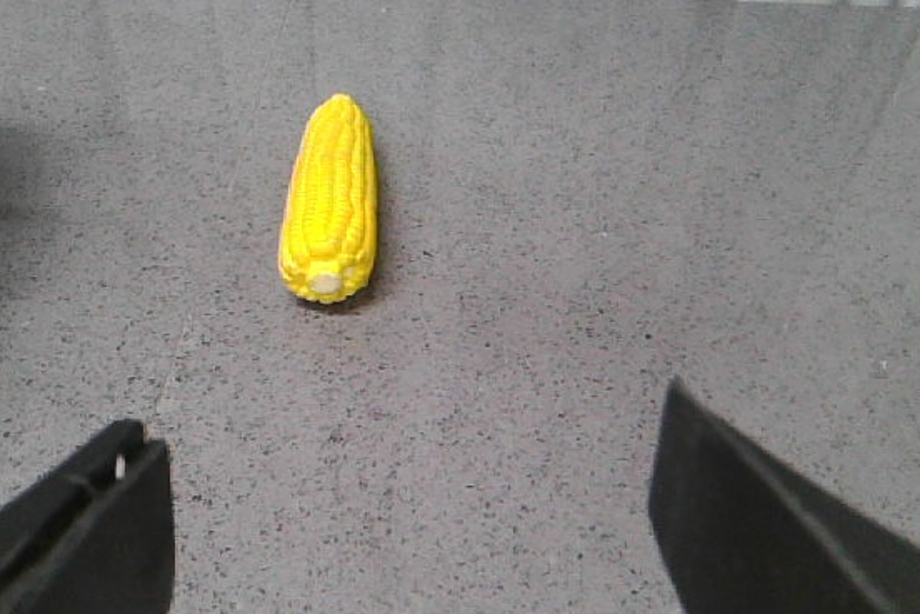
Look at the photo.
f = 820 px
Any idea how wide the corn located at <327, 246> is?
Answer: The span of the corn located at <327, 246> from edge to edge is 4.7 centimeters.
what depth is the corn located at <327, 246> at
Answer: Relative to the camera, the corn located at <327, 246> sits at a depth of 40.3 centimeters.
